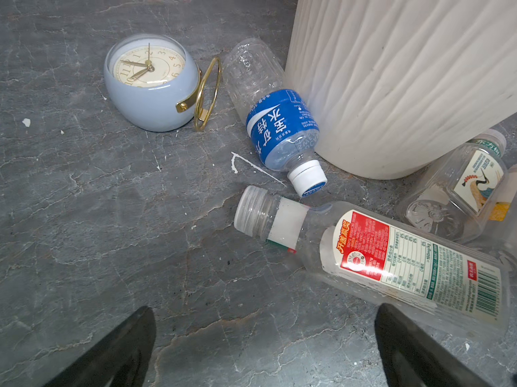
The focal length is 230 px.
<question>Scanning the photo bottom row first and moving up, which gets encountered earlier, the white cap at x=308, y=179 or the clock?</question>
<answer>the white cap</answer>
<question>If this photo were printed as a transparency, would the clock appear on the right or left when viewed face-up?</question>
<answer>left</answer>
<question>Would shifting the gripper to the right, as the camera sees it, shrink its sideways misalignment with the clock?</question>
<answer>no</answer>
